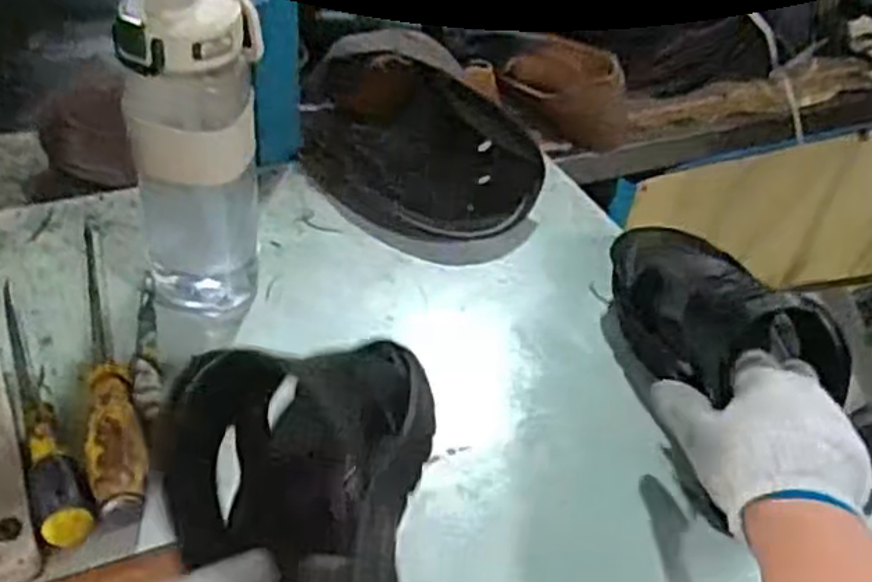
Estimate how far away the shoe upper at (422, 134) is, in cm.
76.1
